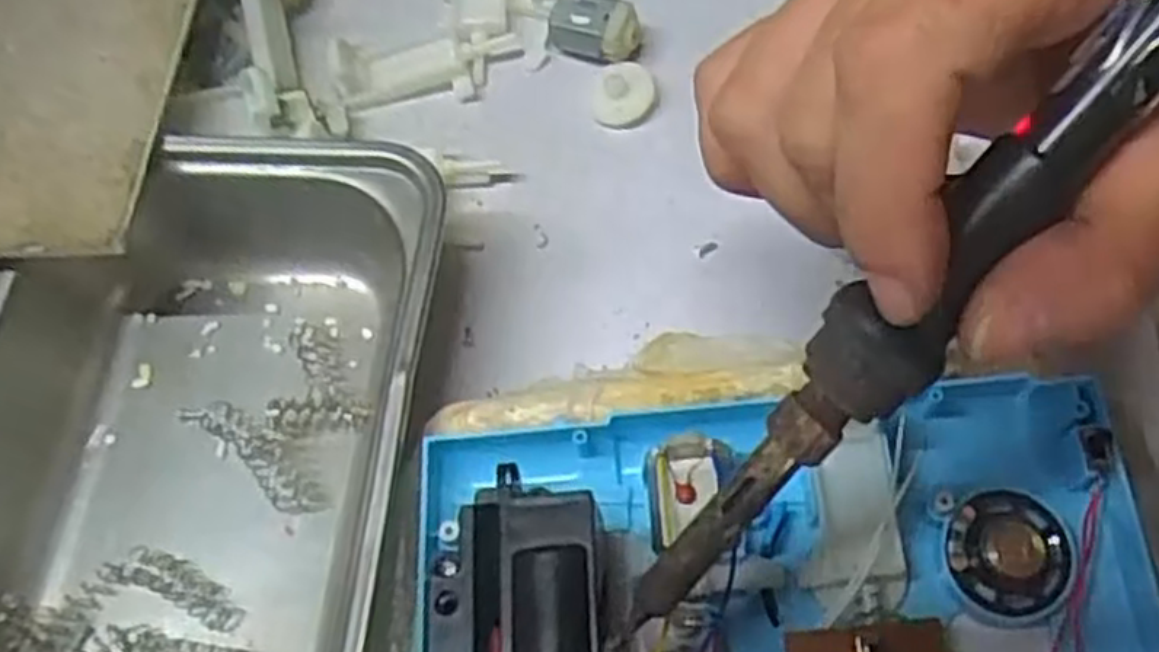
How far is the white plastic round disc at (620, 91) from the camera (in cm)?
33.7
